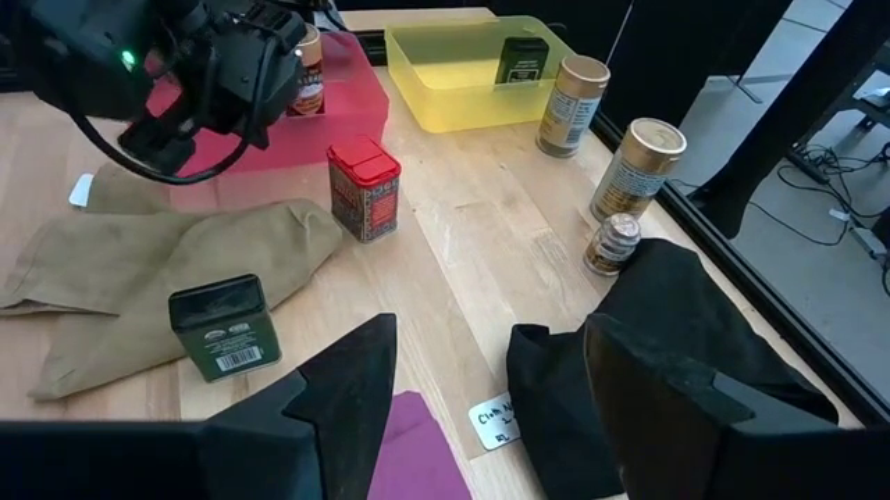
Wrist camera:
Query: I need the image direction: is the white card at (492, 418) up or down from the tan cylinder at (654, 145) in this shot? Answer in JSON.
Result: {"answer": "down"}
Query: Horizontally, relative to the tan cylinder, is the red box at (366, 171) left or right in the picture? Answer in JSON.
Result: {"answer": "left"}
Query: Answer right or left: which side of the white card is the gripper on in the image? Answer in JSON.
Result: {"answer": "left"}
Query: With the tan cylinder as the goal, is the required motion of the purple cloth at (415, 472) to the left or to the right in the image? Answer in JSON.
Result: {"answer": "right"}
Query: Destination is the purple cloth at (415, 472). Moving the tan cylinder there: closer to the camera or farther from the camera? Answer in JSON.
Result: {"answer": "closer"}
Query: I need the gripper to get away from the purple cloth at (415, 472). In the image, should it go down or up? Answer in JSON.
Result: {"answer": "up"}
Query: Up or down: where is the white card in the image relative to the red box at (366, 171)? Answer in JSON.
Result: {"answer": "down"}
